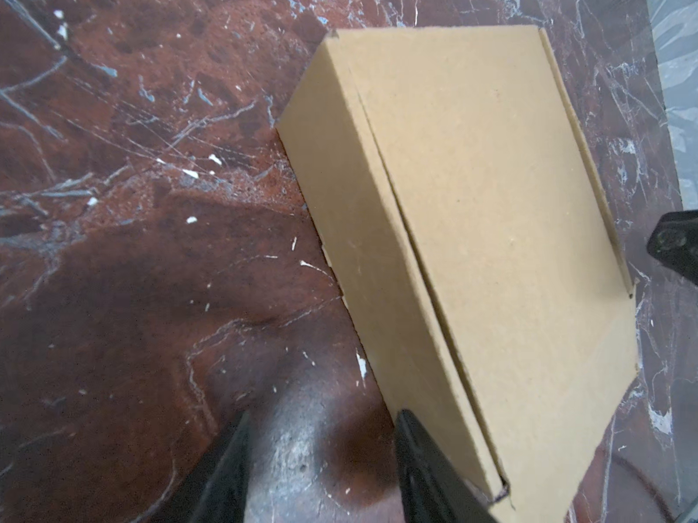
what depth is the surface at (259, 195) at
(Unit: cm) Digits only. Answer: 12.4
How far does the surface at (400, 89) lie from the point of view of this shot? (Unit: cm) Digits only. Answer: 10.4
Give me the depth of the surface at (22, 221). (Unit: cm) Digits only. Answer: 8.1
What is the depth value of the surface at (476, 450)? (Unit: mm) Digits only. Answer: 103
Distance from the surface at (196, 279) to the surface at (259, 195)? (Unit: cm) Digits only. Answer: 4.2
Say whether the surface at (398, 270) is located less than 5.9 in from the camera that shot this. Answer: Yes.
